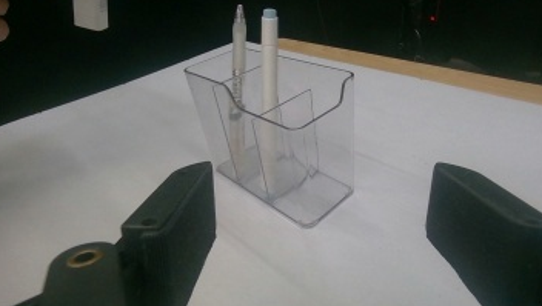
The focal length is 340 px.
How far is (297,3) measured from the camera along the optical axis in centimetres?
141.4

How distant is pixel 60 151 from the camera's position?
1.328 feet

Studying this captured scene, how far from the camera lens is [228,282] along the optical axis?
0.717ft

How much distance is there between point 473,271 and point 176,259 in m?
0.07

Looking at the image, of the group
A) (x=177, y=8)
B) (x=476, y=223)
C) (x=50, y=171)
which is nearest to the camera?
(x=476, y=223)

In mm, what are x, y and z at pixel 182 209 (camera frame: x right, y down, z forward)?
(-19, 13, 74)

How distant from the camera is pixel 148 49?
89.6cm

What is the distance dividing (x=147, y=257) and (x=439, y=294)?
7.29 inches

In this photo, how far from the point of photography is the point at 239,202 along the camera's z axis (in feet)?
0.93

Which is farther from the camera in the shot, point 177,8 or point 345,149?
point 177,8

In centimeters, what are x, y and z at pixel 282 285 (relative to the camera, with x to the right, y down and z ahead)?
(0.7, 8.5, 21.1)

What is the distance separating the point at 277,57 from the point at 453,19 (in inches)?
75.18

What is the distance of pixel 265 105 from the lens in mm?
283

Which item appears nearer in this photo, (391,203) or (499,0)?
(391,203)

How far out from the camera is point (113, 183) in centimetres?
33.4

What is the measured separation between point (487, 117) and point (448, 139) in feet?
0.20

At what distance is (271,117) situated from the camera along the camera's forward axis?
9.49 inches
